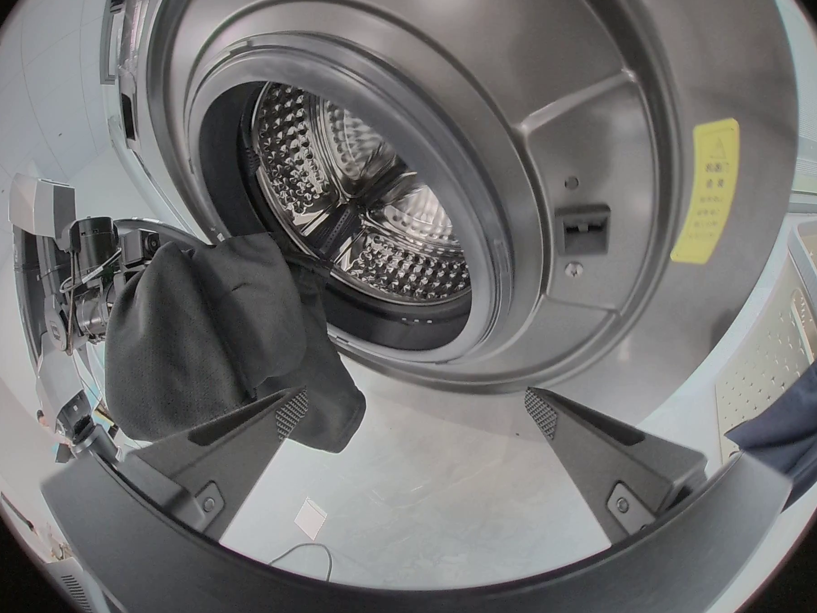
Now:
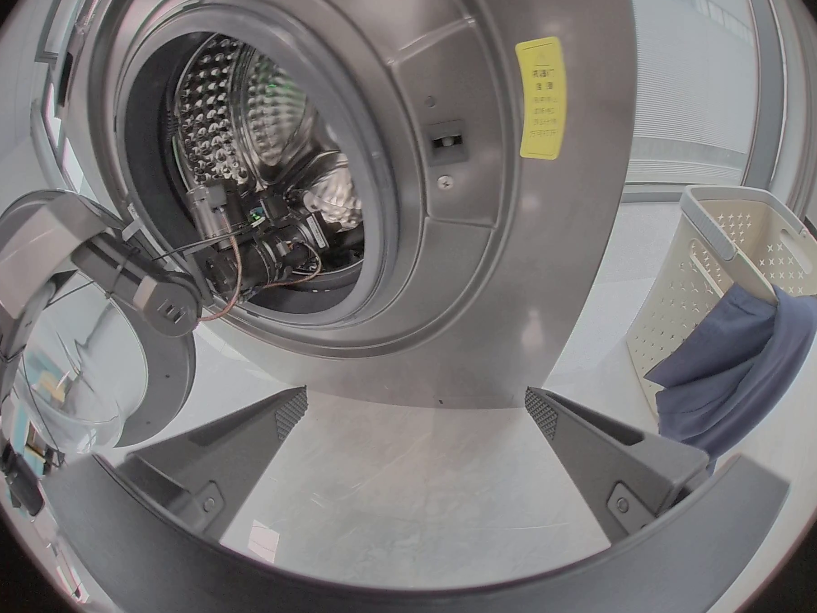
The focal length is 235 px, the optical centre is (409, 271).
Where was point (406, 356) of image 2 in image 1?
[493, 398]
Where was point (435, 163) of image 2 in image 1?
[566, 252]
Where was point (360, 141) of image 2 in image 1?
[476, 221]
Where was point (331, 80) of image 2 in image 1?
[439, 147]
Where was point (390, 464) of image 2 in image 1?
[455, 483]
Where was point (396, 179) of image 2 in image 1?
[515, 260]
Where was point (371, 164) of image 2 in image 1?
[488, 246]
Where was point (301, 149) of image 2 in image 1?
[386, 166]
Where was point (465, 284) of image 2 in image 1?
[571, 357]
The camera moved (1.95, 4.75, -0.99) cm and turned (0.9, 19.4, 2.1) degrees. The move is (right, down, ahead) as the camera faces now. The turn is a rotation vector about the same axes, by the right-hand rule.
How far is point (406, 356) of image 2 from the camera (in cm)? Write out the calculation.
In image 1: (493, 398)
Lens distortion: too large to triangulate
Estimated depth ≈ 26.5 cm
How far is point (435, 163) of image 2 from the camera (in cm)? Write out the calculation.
In image 1: (566, 252)
Lens distortion: too large to triangulate
Estimated depth ≈ 11.7 cm
